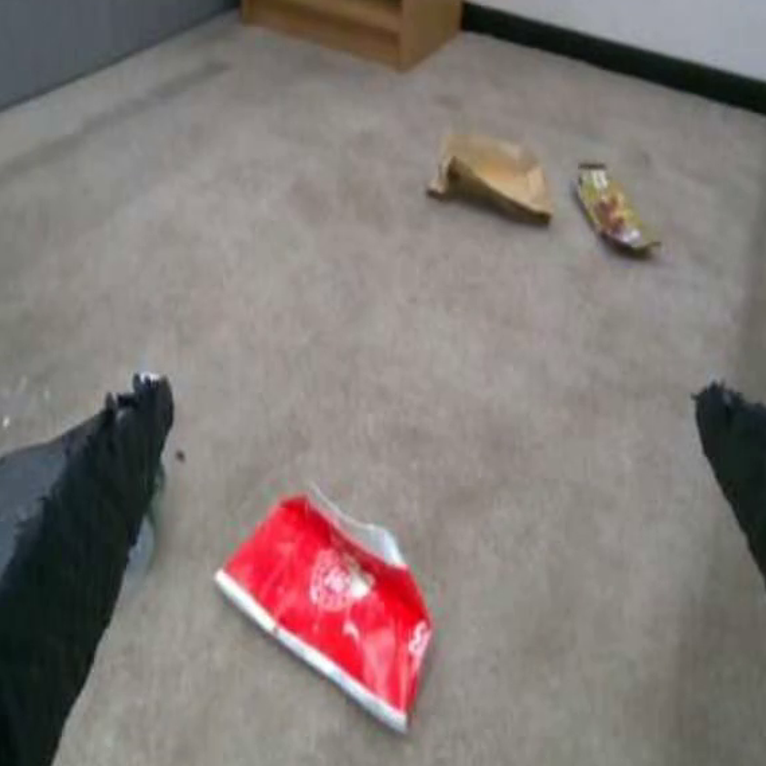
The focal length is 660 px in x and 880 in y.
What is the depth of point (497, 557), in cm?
56.6
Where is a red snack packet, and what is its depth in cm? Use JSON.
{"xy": [324, 579], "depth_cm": 49.2}
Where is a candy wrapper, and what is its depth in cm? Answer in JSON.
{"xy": [610, 213], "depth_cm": 96.9}
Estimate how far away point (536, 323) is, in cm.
79.9
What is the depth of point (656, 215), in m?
1.017
